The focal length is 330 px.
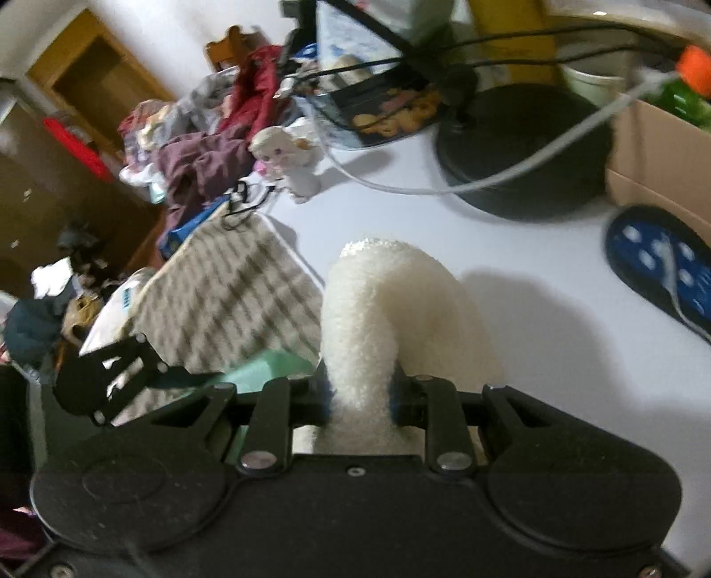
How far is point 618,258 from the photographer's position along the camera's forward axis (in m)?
0.167

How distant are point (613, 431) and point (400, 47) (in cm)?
30.8

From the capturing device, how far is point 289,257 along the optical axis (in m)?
0.323

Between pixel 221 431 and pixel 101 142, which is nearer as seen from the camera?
pixel 221 431

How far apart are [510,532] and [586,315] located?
0.182 m

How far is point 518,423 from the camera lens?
0.065 m

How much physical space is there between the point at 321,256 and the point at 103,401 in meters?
0.225

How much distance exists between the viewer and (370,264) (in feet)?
0.423

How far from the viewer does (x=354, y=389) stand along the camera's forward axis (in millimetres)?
93

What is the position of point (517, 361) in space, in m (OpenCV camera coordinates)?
(0.099, 0.046, 0.182)

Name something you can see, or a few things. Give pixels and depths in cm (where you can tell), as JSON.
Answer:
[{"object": "fluffy white cloth", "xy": [378, 302], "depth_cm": 11.7}, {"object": "doll", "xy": [289, 155], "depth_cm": 33.1}, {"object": "white worktop", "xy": [533, 289], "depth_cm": 19.8}, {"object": "blue dotted insole", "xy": [657, 271]}, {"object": "container", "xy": [262, 369]}, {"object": "cardboard box", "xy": [662, 151]}]

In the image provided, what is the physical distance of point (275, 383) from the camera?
87 millimetres

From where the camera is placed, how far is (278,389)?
84 mm

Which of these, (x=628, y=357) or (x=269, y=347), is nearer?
(x=628, y=357)

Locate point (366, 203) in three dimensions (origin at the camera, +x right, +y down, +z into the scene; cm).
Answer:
(0.9, -8.0, 31.5)

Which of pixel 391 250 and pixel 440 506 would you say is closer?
pixel 440 506

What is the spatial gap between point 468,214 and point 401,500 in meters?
0.240

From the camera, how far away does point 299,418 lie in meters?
0.086
